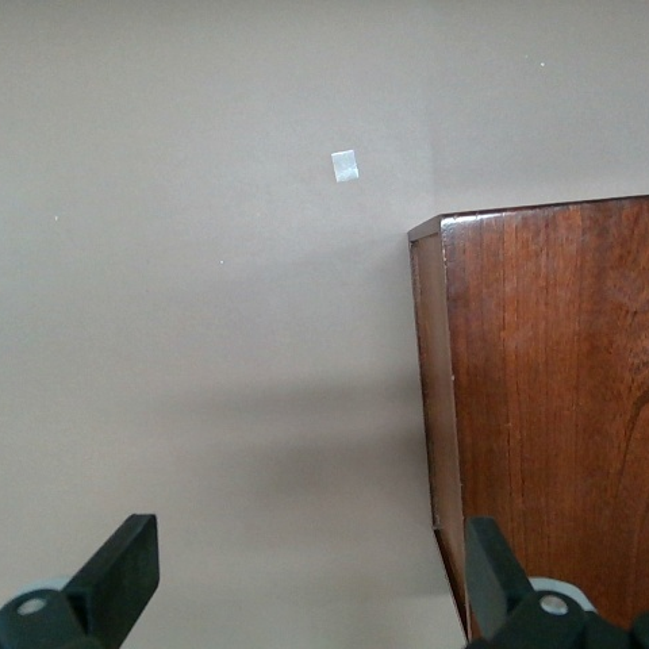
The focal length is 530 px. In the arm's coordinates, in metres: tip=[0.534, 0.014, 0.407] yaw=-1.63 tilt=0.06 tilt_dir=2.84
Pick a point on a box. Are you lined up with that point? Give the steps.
Box: pixel (599, 406)
Spot straight below the gripper: (342, 331)
Error right in the image ≈ 0.185 m
Error up in the image ≈ -0.026 m
Image right, in the arm's axes = (cos(yaw), sin(yaw)) = (cos(-1.63), sin(-1.63)) = (-0.059, -0.998)
Image up, in the arm's axes = (-sin(yaw), cos(yaw)) = (0.998, -0.059)
Move = error right × image right + error up × image up = 0.185 × (-0.059, -0.998) + (-0.026) × (0.998, -0.059) = (-0.037, -0.183) m
Target = tip + move = (0.534, 0.014) + (-0.037, -0.183) = (0.497, -0.169) m
Length of the move = √((-0.037)² + (-0.183)²) = 0.187 m
Lined up (within 0.02 m)? 0.187 ≥ 0.02, so no
